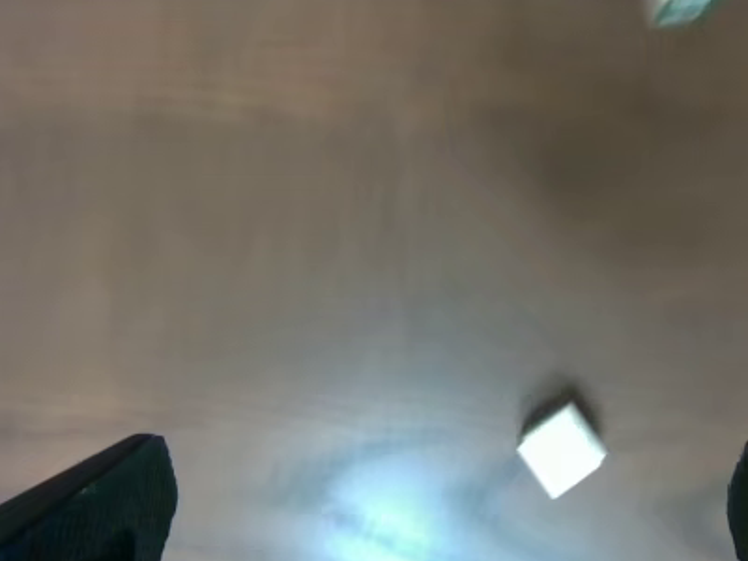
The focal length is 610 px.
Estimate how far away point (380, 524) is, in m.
0.333
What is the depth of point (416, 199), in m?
0.353
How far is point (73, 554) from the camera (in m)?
0.072
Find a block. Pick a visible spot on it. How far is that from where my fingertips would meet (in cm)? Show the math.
Where the fingertips would meet: pixel (440, 468), depth ≈ 9.5 cm
Block: pixel (563, 451), depth ≈ 29.9 cm
Forward = object depth - fingertip depth = 29.9 - 9.5 = 20.4 cm
Right of the fingertips ≈ 5.9 cm
Down from the fingertips ≈ 6.4 cm
Straight-line distance = sqrt(forward^2 + right^2 + down^2) = sqrt(20.4^2 + 5.9^2 + 6.4^2) = 22.2 cm
